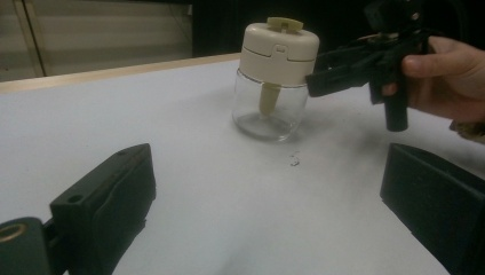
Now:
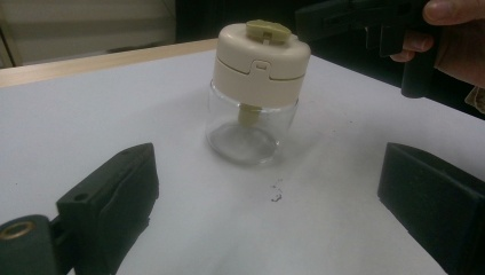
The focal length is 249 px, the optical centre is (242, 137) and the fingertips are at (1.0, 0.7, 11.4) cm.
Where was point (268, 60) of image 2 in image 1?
[286, 44]
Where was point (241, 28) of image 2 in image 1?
[263, 25]
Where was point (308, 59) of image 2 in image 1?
[317, 46]
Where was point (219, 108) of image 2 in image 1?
[244, 91]
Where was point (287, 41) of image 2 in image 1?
[300, 32]
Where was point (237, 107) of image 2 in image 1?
[260, 86]
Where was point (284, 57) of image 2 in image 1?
[298, 42]
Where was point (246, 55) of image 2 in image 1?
[268, 41]
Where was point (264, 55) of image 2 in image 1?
[283, 41]
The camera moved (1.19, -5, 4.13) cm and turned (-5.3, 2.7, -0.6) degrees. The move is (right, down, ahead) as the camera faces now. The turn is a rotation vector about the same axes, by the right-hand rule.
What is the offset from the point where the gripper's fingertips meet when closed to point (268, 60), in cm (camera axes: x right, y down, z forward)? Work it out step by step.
Match in image 1: (286, 44)
Lens distortion: small
With the camera's turn undone = (286, 44) rotated by (5.3, -2.7, 0.6) degrees = (277, 18)
Parallax in y = 18 − 60 = -42 px
Pixels from centre = 18 − 137 = -119 px
Depth = (focal length × move down − pixels from centre × move ahead) / parallax = (249 × (-5) − (-119) × 4.13) / (-42) = (-1245 − (-491.47)) / (-42) = -753.53 / (-42) = 17.9 cm
Right of the camera = (x − centre x) × depth / focal length = (268 − 242) × 17.9 / 249 = 1.9 cm
Down from the camera = (y − centre y) × depth / focal length = (60 − 137) × 17.9 / 249 = -5.5 cm
From the fingertips = (right, down, depth) − fingertips = (1.9, -5.5, 17.9) − (1.0, 0.7, 11.4) = (0.9, -6.2, 6.5) cm
Between the fingers? no
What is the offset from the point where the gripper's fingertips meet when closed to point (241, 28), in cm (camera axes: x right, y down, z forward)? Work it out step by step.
Match in image 1: (263, 25)
Lens distortion: small
With the camera's turn undone = (263, 25) rotated by (5.3, -2.7, 0.6) degrees = (253, -3)
Parallax in y = -3 − 28 = -31 px
Pixels from centre = -3 − 137 = -140 px
Depth = (focal length × move down − pixels from centre × move ahead) / parallax = (249 × (-5) − (-140) × 4.13) / (-31) = (-1245 − (-578.2)) / (-31) = -666.8 / (-31) = 21.5 cm
Right of the camera = (x − centre x) × depth / focal length = (241 − 242) × 21.5 / 249 = -0.1 cm
Down from the camera = (y − centre y) × depth / focal length = (28 − 137) × 21.5 / 249 = -9.4 cm
From the fingertips = (right, down, depth) − fingertips = (-0.1, -9.4, 21.5) − (1.0, 0.7, 11.4) = (-1.1, -10.1, 10.1) cm
Between the fingers? no
